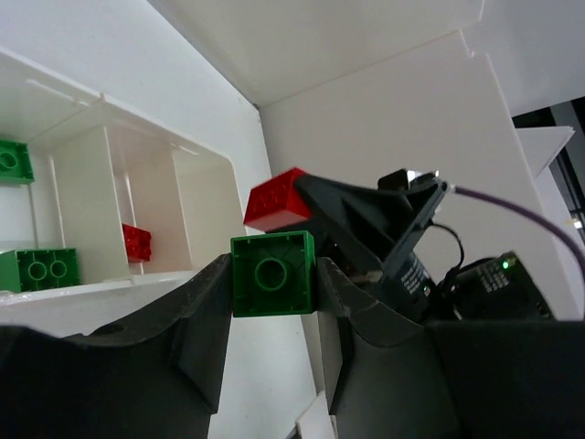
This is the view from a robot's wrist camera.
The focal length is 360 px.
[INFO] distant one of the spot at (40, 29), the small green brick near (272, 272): The spot at (40, 29)
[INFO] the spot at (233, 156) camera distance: 68.5 centimetres
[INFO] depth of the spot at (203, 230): 44.3 centimetres
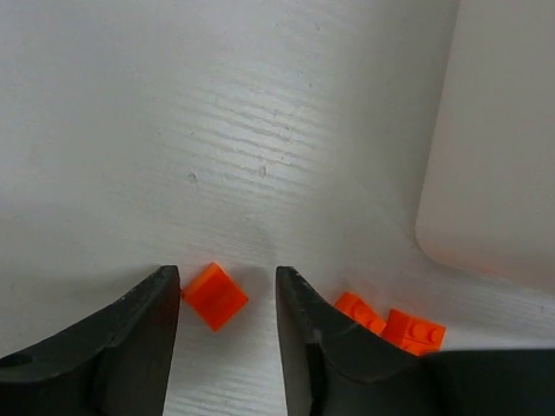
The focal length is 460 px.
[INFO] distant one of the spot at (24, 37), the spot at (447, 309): The spot at (447, 309)
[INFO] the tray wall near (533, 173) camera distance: 11.7 centimetres
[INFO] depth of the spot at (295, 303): 10.7 centimetres
